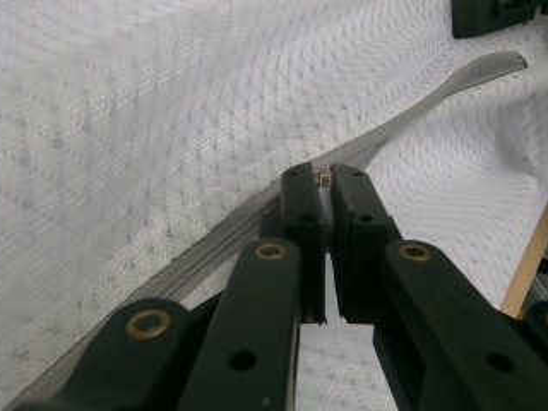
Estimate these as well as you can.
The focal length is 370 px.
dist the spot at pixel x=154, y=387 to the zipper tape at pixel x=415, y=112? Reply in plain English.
Measured in 3D, the distance from the spot at pixel x=154, y=387 to the zipper tape at pixel x=415, y=112 is 6.7in.
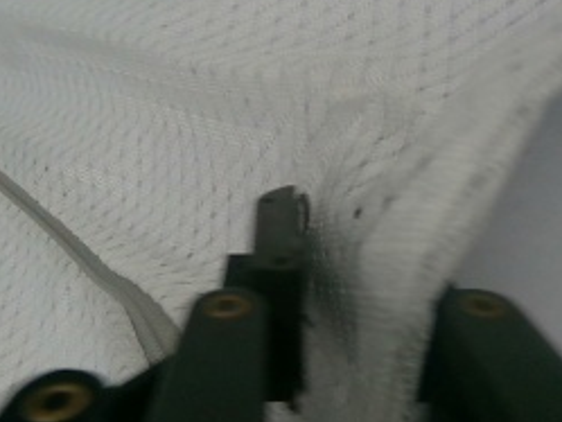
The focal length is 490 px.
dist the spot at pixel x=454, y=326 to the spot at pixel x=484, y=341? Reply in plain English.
Measured in 3D, the distance from the spot at pixel x=454, y=326 to the spot at pixel x=484, y=341 is 0.2in.
